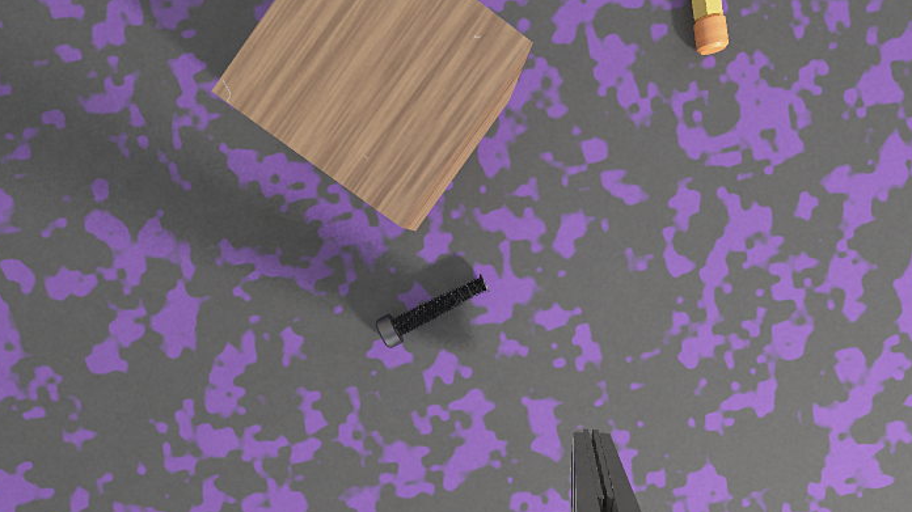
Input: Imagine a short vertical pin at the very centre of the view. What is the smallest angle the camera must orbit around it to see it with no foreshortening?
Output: 88 deg
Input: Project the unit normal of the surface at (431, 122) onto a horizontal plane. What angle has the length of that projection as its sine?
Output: 0 deg
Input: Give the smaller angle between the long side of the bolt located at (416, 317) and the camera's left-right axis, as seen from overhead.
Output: 27 deg
